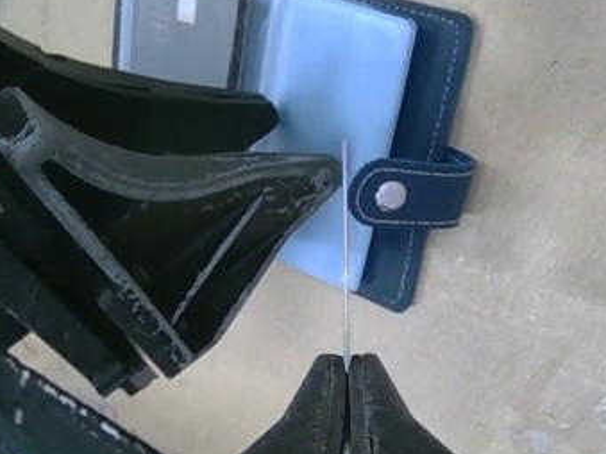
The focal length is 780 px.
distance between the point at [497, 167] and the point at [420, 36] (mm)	47
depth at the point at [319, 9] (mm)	261
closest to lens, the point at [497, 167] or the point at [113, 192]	point at [113, 192]
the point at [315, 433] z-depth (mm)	100
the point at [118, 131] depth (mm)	244
